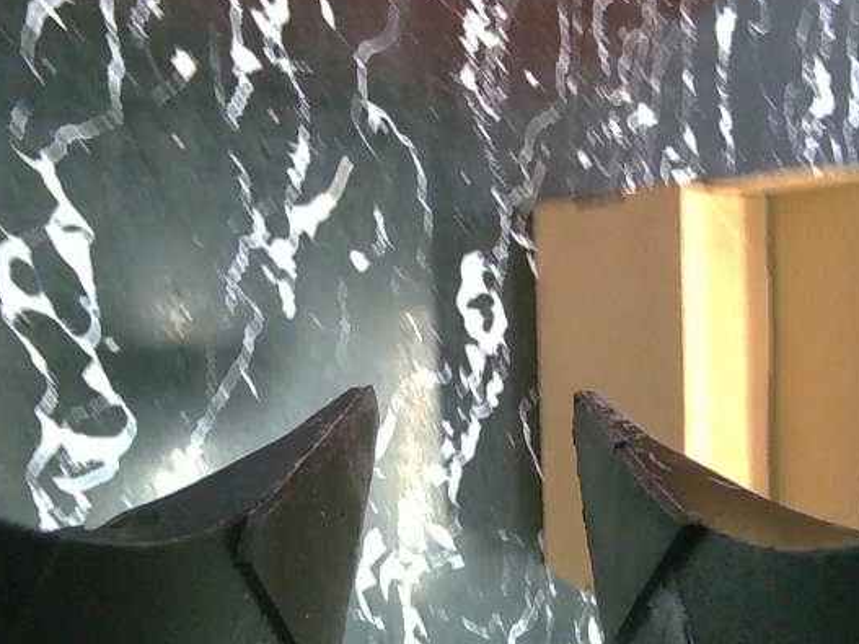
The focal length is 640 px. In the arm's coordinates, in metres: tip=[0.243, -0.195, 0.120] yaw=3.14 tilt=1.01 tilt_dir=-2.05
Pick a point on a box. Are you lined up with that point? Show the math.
Box: at (711, 305)
Going straight down, the gripper lands at: (297, 370)
Offset right in the picture ≈ 0.125 m
Offset up in the picture ≈ 0.026 m
Picture right, in the arm's axes = (cos(yaw), sin(yaw)) = (cos(3.14), sin(3.14)) = (-1.000, 0.002)
Picture up, in the arm's axes = (-sin(yaw), cos(yaw)) = (-0.002, -1.000)
Move = offset right × picture right + offset up × picture up = 0.125 × (-1.000, 0.002) + 0.026 × (-0.002, -1.000) = (-0.125, -0.026) m
New position = tip + move = (0.243, -0.195) + (-0.125, -0.026) = (0.118, -0.221) m
Length of the move = √((-0.125)² + (-0.026)²) = 0.128 m
Lined up (within 0.02 m)? 0.128 ≥ 0.02, so no
